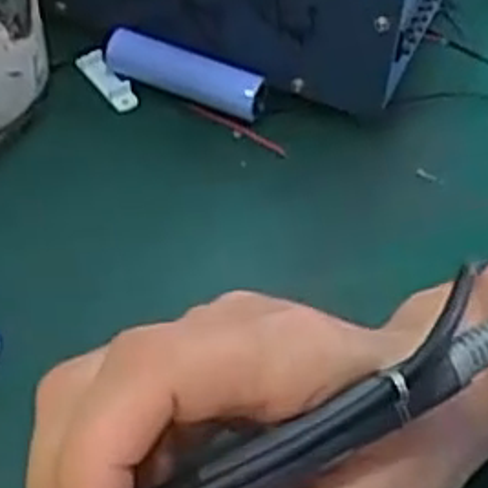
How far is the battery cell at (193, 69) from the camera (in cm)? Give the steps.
Endpoints: (106, 45), (257, 99)
Actual span ≈ 6.4 cm
Apparent span = √((257 - 106)² + (99 - 45)²) = 160 px
Focal length ≈ 1050 px
Depth = focal length × actual span / apparent span = 1050 × 6.4 / 160 = 42.0 cm
